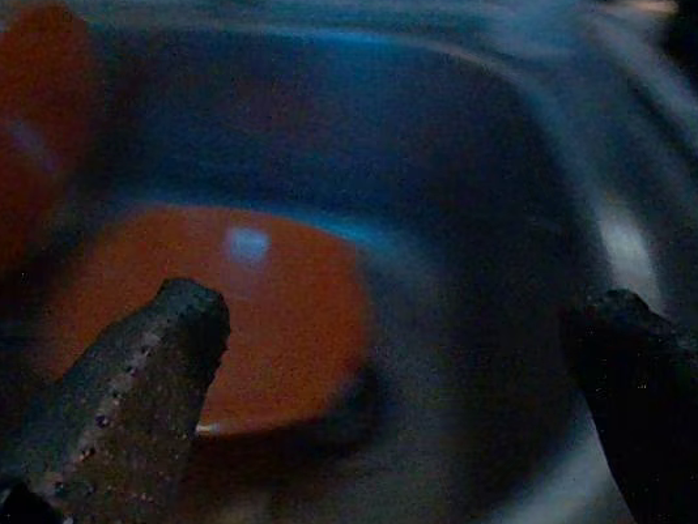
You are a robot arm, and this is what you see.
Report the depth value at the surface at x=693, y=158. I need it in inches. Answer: From the viewpoint of this photo, the surface at x=693, y=158 is 9.3 inches away.
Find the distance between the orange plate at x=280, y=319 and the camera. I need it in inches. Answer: Seen from the camera, the orange plate at x=280, y=319 lies at a depth of 13.7 inches.
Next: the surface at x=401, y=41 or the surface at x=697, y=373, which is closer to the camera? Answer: Between the surface at x=401, y=41 and the surface at x=697, y=373, the one closer to the camera is the surface at x=697, y=373.
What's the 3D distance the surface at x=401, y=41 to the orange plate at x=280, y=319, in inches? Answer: The estimated distance from the orange plate at x=280, y=319 to the surface at x=401, y=41 is 8.2 inches.
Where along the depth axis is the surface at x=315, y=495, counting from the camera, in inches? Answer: The distance from the camera to the surface at x=315, y=495 is 12.5 inches.
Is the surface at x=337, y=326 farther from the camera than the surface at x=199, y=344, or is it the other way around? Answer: Between the surface at x=337, y=326 and the surface at x=199, y=344, the one lying at greater depth is the surface at x=337, y=326.
